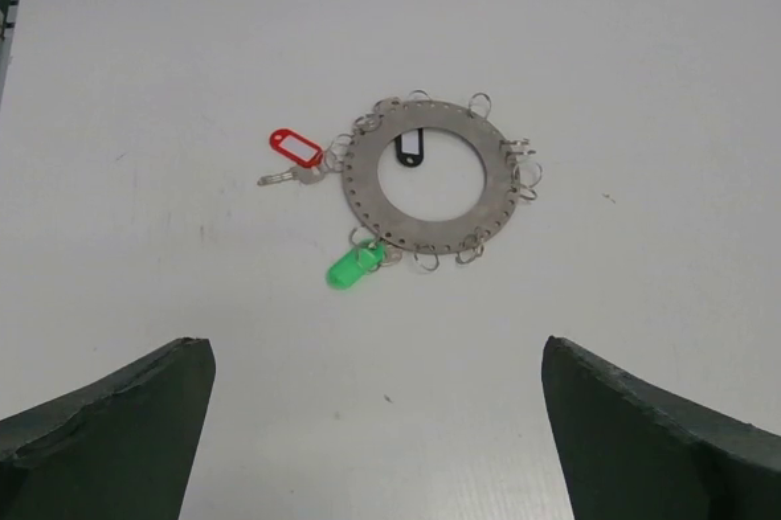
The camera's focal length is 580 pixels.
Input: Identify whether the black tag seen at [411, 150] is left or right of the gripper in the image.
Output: I'm going with right.
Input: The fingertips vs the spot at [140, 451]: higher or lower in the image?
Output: In the image, the fingertips appear higher than the spot at [140, 451].
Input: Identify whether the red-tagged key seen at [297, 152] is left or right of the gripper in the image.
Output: I'm going with left.
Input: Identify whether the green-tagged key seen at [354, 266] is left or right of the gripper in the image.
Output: I'm going with left.
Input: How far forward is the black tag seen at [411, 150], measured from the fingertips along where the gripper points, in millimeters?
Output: The black tag seen at [411, 150]: 300 millimeters.
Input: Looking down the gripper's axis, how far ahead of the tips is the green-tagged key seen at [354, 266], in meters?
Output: 0.199 meters along the approach axis.
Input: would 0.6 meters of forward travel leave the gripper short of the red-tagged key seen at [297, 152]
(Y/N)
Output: N
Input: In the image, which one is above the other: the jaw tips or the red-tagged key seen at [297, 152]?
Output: The red-tagged key seen at [297, 152] appears above the jaw tips in the image.
